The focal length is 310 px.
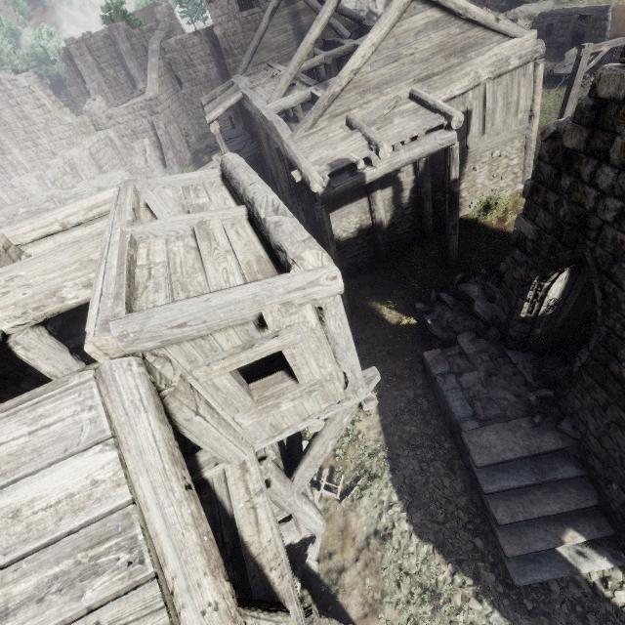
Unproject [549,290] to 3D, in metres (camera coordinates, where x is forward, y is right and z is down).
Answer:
(7.41, 5.62, -0.52)

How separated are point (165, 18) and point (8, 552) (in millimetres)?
38923

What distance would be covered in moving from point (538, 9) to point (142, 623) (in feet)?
130

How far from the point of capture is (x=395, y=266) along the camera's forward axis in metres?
13.6

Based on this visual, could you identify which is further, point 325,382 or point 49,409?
point 325,382

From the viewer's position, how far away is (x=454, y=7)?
29.5ft

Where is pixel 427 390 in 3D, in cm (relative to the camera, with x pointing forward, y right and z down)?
(1012, 371, 251)

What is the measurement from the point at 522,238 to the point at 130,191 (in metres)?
8.54

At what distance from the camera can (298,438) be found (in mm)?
7266

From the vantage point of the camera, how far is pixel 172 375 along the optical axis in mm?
3428

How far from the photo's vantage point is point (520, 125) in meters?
12.2

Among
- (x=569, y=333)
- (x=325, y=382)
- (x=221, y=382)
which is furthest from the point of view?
(x=569, y=333)

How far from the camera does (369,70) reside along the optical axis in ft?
31.3

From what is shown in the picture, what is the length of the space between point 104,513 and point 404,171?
505 inches

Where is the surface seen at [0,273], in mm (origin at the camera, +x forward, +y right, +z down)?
(4449, -4442, -549)

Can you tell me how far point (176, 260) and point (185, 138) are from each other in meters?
29.7

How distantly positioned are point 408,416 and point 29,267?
9.66 m

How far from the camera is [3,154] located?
27.7 m

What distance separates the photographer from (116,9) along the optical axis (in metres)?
32.3

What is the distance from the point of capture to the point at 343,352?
14.5 feet

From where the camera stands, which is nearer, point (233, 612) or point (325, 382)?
point (233, 612)

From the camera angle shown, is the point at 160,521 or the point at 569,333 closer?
the point at 160,521

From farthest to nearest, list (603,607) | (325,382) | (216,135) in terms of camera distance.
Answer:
1. (216,135)
2. (603,607)
3. (325,382)
